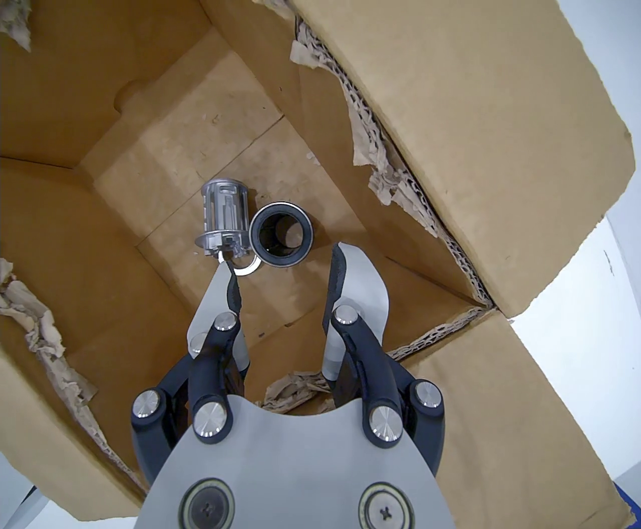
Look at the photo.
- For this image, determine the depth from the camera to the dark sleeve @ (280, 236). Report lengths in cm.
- Looking through the camera, the dark sleeve @ (280, 236) is about 26 centimetres away.
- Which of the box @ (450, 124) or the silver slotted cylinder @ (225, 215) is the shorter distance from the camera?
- Comparing how far the box @ (450, 124) and the silver slotted cylinder @ (225, 215) are from the camera, the nearer is the box.
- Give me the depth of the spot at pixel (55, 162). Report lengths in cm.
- From the lens, the spot at pixel (55, 162) is about 23 centimetres away.
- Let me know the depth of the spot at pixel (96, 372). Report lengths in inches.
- The spot at pixel (96, 372) lies at roughly 6 inches from the camera.
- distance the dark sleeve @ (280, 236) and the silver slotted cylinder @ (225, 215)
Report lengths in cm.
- Measured in 3D, the distance from the dark sleeve @ (280, 236) to the silver slotted cylinder @ (225, 215) is 6 centimetres.
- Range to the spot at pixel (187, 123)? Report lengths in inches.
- In camera coordinates, the spot at pixel (187, 123) has a depth of 10 inches.
